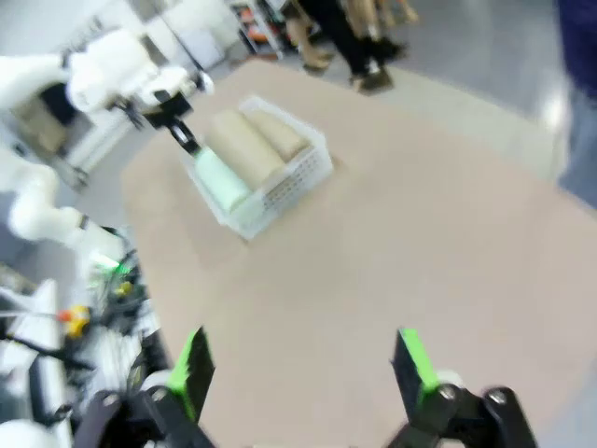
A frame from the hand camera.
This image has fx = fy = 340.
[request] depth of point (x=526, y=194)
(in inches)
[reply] The depth is 15.2 in.
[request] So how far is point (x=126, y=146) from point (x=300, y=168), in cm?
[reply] It's about 370.3 cm.
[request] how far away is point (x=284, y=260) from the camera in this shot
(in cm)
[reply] About 50.8 cm.
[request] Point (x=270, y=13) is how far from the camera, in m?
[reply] Around 2.568 m.
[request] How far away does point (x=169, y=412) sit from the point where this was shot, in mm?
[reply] Around 80 mm.
